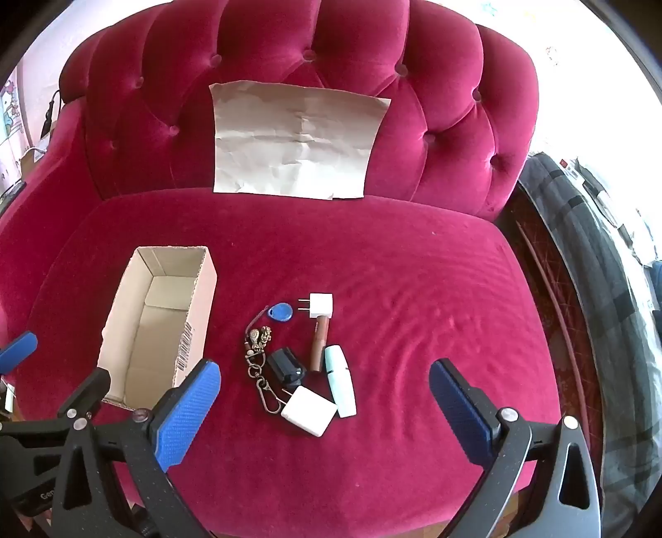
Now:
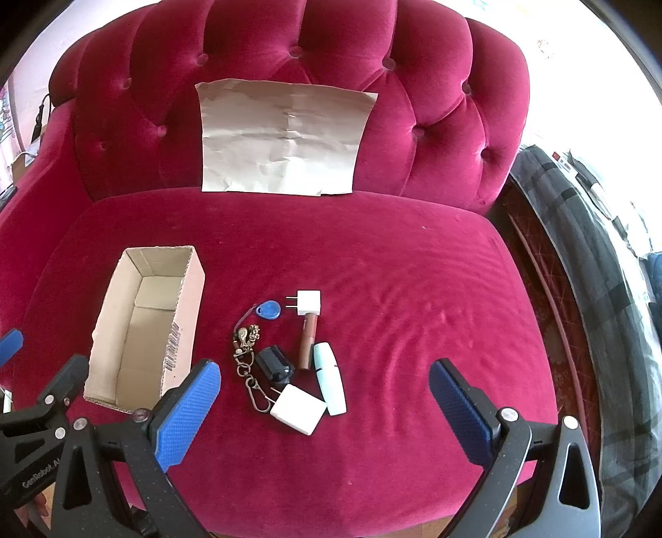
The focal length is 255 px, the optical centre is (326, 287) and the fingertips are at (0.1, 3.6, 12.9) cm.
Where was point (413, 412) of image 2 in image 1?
[421, 417]
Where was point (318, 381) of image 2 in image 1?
[329, 383]
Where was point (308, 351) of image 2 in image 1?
[319, 353]
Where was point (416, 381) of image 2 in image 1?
[424, 386]
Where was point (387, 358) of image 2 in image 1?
[396, 362]
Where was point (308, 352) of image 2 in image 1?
[320, 355]
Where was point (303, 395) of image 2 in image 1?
[314, 397]
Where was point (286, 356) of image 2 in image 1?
[298, 358]
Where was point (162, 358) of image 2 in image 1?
[174, 357]
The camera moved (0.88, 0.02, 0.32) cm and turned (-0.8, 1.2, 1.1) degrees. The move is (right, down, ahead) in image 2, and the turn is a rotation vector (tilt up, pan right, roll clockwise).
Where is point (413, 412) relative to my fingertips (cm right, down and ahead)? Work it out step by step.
In image 1: (421, 417)
Lens distortion: too large to triangulate
Depth by eye: about 28.6 cm
Right of the camera: about 11.2 cm
Down from the camera: about 16.1 cm
From the fingertips = (right, down, depth) - fingertips = (11.2, 16.1, 28.6) - (0.1, 3.6, 12.9) = (11.1, 12.5, 15.7) cm
Between the fingers? no
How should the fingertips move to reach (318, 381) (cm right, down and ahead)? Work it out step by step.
In image 1: (329, 383)
Lens distortion: small
Without the rotation = (329, 383) rotated by (0.8, -1.2, -1.1) degrees = (325, 379)
Disparity in x = 325 - 318 = 7 px, too small to triangulate
Depth by eye: about 28.5 cm
Right of the camera: about -0.9 cm
Down from the camera: about 11.0 cm
From the fingertips = (right, down, depth) - fingertips = (-0.9, 11.0, 28.5) - (0.1, 3.6, 12.9) = (-1.0, 7.4, 15.6) cm
Between the fingers? no
